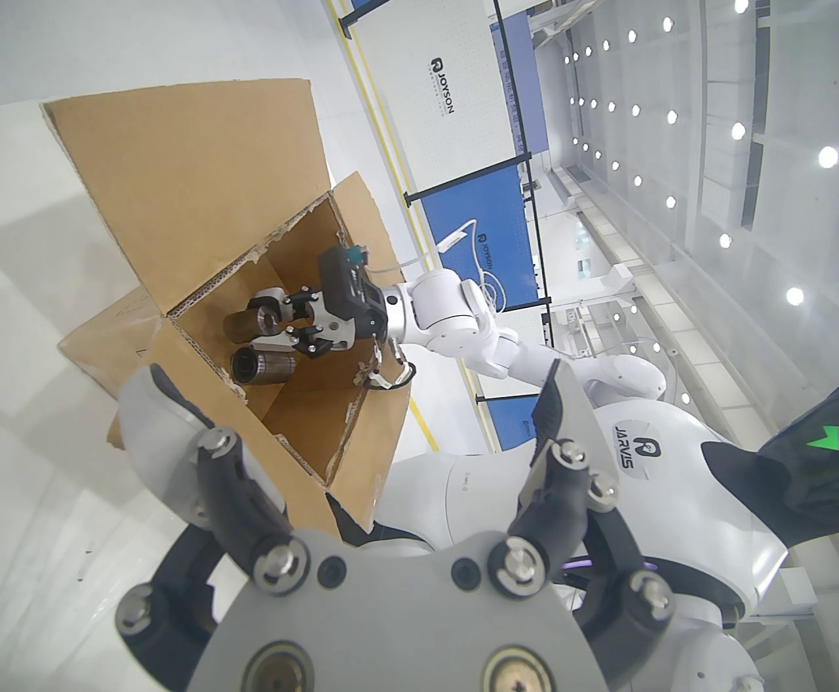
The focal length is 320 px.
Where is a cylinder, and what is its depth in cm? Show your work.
Pixel: (252, 366)
Opposite edges: (231, 365), (295, 365)
Apparent span = 295 - 231 = 64 px
Physical span ~ 8.1 cm
Depth = focal length * physical span / apparent span = 320 * 8.1 / 64 = 40.5 cm
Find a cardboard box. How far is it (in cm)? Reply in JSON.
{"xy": [208, 183], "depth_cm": 21.6}
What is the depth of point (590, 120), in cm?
636.1
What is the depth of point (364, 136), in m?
2.442
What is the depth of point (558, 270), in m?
6.359
